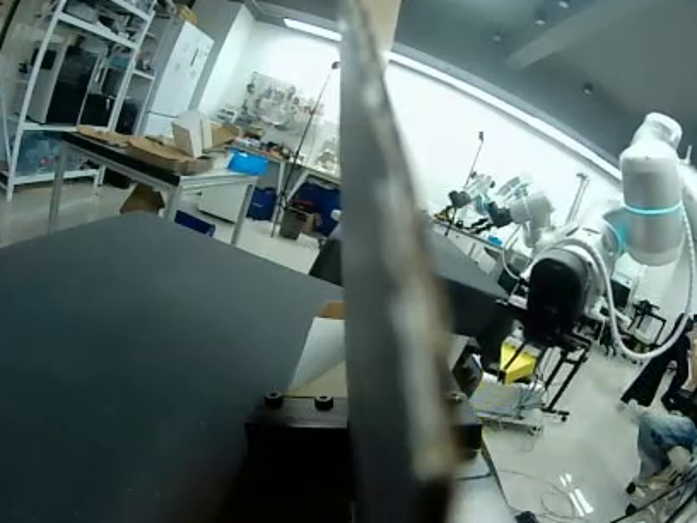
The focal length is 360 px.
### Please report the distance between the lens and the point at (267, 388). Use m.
Roughly 0.372 m

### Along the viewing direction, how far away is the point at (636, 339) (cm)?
Roughly 372.0 cm

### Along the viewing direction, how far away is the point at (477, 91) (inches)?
Roughly 170.4 in

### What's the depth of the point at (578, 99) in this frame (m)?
Roughly 4.066 m

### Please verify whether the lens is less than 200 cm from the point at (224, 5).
No

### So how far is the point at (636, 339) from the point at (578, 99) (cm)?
Roughly 353.4 cm

